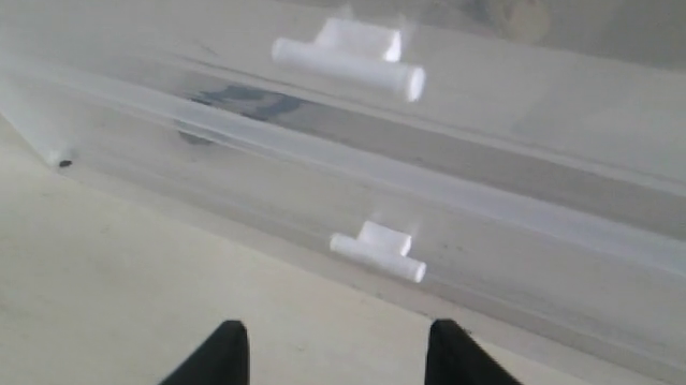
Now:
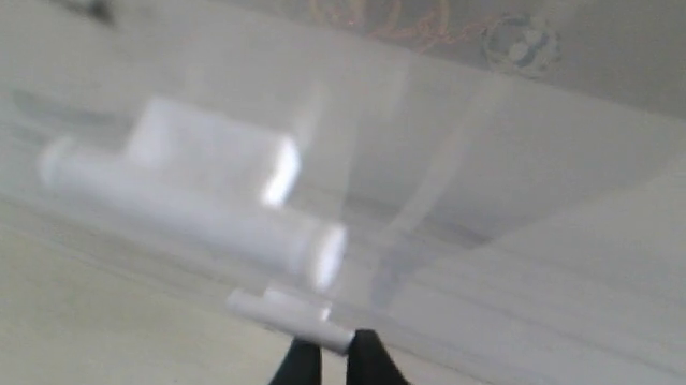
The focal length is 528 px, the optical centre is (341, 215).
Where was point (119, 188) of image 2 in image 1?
[312, 56]
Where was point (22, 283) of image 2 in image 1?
[165, 252]
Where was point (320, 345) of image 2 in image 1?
on the gripper
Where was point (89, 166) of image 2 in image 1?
[297, 47]
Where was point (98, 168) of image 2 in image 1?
[301, 48]
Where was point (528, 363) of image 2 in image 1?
[567, 321]
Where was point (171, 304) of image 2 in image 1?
[276, 269]
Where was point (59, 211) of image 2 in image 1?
[196, 204]
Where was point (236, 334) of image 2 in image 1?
[325, 292]
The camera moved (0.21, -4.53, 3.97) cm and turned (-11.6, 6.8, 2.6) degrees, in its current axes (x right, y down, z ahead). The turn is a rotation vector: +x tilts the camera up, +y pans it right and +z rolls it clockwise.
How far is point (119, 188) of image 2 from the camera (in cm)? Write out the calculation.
In image 1: (312, 56)
Lens distortion: small
With the camera's turn undone = (312, 56) rotated by (11.6, -6.8, -2.6) degrees = (232, -70)
Parallax in y = -70 - 188 = -258 px
Pixels from centre = -70 - 215 = -285 px
Depth = (focal length * move down - pixels from centre * move ahead) / parallax = (528 * (-4.53) - (-285) * 3.97) / (-258) = (-2391.84 - (-1131.45)) / (-258) = -1260.39 / (-258) = 4.9 cm
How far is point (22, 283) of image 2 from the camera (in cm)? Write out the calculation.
In image 1: (165, 252)
Lens distortion: small
With the camera's turn undone = (165, 252) rotated by (11.6, -6.8, -2.6) degrees = (90, 154)
Parallax in y = 154 - 283 = -129 px
Pixels from centre = 154 - 215 = -61 px
Depth = (focal length * move down - pixels from centre * move ahead) / parallax = (528 * (-4.53) - (-61) * 3.97) / (-129) = (-2391.84 - (-242.17)) / (-129) = -2149.67 / (-129) = 16.7 cm
